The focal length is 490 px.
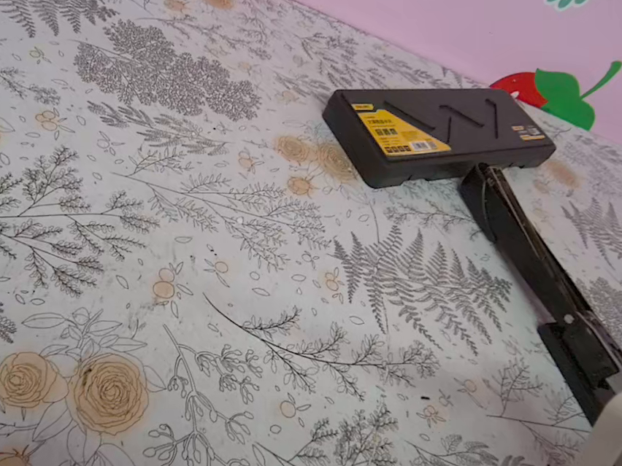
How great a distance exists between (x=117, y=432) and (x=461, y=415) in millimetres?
212

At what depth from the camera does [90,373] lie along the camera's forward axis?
22.9 cm

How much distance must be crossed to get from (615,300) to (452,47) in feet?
1.099

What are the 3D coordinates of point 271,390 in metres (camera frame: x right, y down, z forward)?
(-0.024, 0.083, 0.272)

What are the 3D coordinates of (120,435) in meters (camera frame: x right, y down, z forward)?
(-0.092, 0.091, 0.220)

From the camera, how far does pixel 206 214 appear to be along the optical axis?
32.5cm

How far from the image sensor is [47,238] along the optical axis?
10.20 inches

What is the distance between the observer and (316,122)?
17.55 inches

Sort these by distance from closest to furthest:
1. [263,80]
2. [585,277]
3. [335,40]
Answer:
[263,80] < [585,277] < [335,40]

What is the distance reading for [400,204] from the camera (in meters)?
0.428

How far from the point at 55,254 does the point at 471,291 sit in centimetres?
30.2

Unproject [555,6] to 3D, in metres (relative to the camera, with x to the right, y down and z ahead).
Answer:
(0.270, -0.242, 0.631)

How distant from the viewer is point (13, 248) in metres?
0.246

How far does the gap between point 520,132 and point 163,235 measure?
0.395 meters

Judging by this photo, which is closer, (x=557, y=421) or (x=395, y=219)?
(x=557, y=421)

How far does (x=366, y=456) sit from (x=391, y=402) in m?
0.039

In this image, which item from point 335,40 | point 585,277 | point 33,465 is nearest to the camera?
point 33,465

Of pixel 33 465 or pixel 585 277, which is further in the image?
pixel 585 277

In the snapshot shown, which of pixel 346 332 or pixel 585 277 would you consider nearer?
pixel 346 332

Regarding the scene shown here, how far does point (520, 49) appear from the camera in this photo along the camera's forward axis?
2.176ft

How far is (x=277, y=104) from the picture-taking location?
1.433 ft

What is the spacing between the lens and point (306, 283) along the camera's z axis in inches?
13.02

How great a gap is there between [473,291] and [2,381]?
33.0 centimetres
